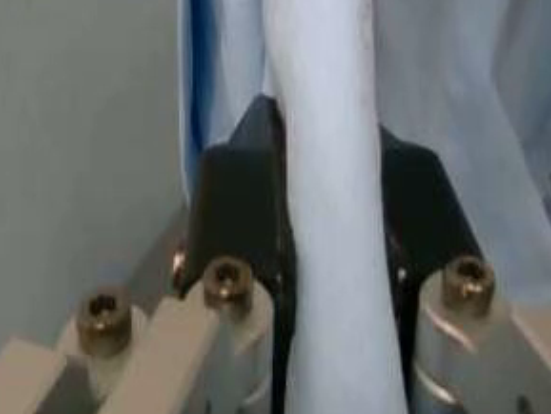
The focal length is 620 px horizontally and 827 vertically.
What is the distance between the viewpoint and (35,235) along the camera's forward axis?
0.559 metres

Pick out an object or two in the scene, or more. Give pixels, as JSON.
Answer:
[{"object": "shirt", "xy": [477, 8]}]

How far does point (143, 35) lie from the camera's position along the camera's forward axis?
60.2cm

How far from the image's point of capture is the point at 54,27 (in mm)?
523

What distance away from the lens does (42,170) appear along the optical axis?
548 millimetres

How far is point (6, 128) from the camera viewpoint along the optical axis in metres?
0.513

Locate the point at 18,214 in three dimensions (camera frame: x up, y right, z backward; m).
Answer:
(-0.005, -0.230, -0.541)

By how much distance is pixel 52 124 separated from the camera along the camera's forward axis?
54.6 cm

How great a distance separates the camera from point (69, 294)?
23.81 inches

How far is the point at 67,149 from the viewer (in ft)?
1.852

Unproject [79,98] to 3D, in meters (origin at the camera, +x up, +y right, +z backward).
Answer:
(0.076, -0.183, -0.561)
